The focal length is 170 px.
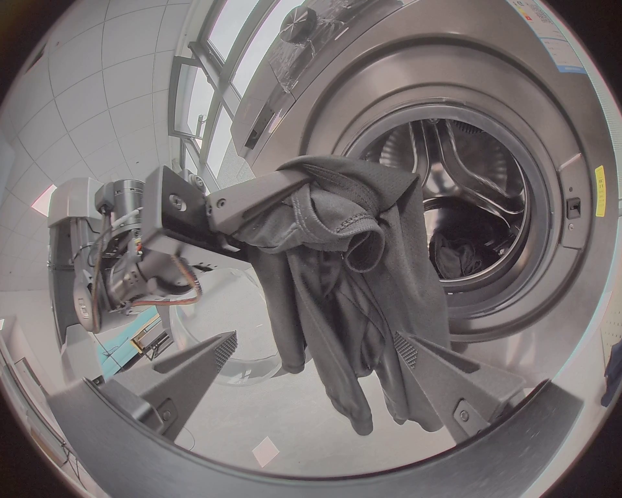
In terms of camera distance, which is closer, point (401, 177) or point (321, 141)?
point (401, 177)

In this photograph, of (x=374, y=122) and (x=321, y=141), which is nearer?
(x=374, y=122)

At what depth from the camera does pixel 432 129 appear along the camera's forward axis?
0.976ft

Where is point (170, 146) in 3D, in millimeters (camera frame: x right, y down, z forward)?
(-2632, -1908, 2243)

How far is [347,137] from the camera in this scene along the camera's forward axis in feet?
0.653

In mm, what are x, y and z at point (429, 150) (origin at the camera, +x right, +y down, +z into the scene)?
(293, -241, 327)

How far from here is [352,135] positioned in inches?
7.54

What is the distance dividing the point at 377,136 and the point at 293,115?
0.434 ft

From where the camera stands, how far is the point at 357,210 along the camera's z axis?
8.4 centimetres

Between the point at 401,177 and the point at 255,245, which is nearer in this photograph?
the point at 401,177

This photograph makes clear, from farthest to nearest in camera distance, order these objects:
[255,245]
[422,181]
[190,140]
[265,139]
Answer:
1. [190,140]
2. [422,181]
3. [265,139]
4. [255,245]

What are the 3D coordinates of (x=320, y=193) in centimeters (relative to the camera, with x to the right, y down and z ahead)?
(0.5, -3.1, 9.2)

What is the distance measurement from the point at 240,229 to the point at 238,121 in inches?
13.28

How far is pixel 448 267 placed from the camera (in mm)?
310

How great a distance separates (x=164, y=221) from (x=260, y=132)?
11.43 inches

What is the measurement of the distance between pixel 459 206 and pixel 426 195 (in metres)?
0.096

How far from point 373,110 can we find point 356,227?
0.178 m

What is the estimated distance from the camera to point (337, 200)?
8.7 cm

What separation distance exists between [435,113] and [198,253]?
0.236 metres

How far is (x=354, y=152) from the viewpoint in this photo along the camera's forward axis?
20.0 cm

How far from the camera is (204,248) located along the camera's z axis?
0.296 ft

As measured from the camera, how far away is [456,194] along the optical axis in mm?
338

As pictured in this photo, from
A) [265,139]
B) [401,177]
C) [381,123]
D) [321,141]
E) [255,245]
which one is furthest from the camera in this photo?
[265,139]
